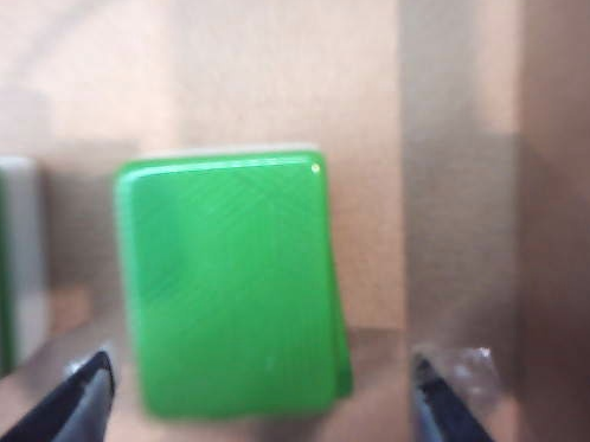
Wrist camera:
Let me know the depth of the green tile. In metres, please. Number only.
0.079
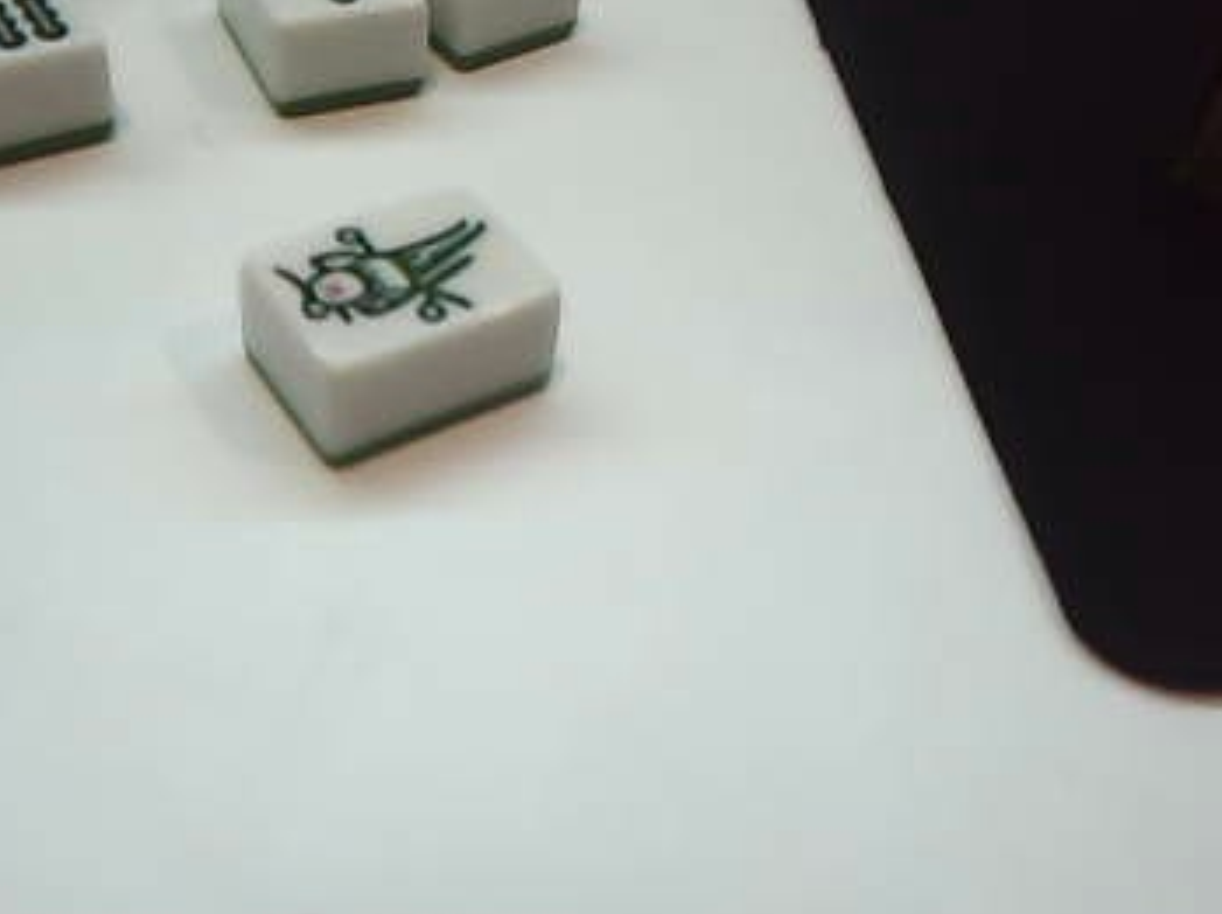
Let me know the depth of the lone bird tile. In metres, please. Number only.
0.244
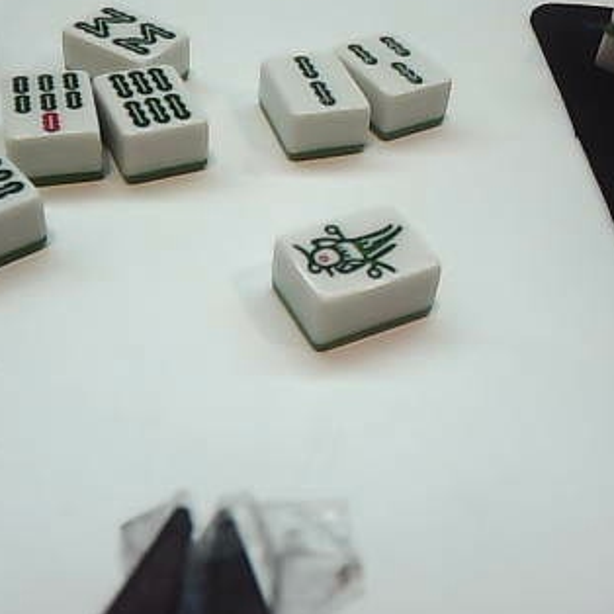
Let me know the depth of the bird-marked tile. In metres, please. Number only.
0.263
